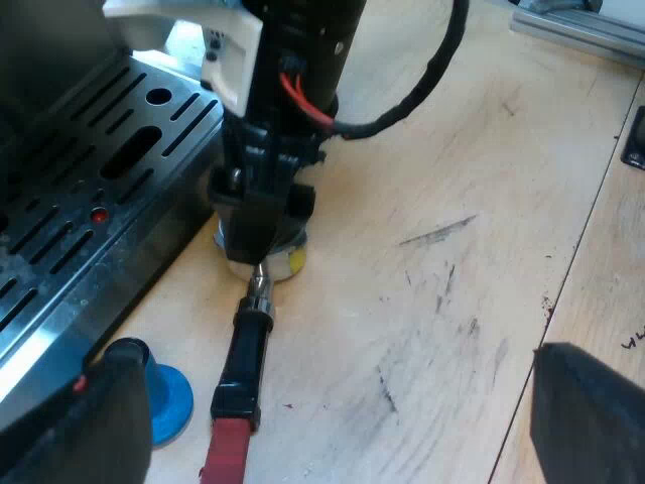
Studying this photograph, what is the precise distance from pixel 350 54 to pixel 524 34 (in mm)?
176

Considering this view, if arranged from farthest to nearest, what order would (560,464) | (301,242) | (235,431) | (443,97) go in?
(443,97), (301,242), (235,431), (560,464)

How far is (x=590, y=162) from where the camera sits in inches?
19.82

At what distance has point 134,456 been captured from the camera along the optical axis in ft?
0.36

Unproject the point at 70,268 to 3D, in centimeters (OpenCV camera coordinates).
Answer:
(-15.4, 0.6, 36.4)

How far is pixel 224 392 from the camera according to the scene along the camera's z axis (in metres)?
0.35

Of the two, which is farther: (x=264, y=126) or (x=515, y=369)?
(x=515, y=369)

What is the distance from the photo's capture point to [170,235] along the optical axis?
0.41m

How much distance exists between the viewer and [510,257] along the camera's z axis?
44.6cm

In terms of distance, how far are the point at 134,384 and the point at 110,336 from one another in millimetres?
310

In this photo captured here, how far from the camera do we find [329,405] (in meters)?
0.38

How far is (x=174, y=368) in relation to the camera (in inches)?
14.85

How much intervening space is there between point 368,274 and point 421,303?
0.04 meters

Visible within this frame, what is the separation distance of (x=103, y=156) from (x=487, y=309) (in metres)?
0.28

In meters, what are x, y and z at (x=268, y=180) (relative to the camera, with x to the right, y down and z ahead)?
(-0.031, -0.039, 0.307)

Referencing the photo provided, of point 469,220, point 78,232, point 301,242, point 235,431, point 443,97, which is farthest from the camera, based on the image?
point 443,97

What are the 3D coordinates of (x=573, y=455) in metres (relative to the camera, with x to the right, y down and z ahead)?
(0.042, 0.034, 0.105)

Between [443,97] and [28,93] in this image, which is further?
[443,97]

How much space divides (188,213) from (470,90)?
0.944 ft

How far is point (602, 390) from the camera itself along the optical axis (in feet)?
0.31

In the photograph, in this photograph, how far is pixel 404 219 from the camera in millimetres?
466

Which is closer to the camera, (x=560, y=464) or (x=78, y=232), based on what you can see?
(x=560, y=464)

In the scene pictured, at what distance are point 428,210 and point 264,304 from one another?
0.507 ft
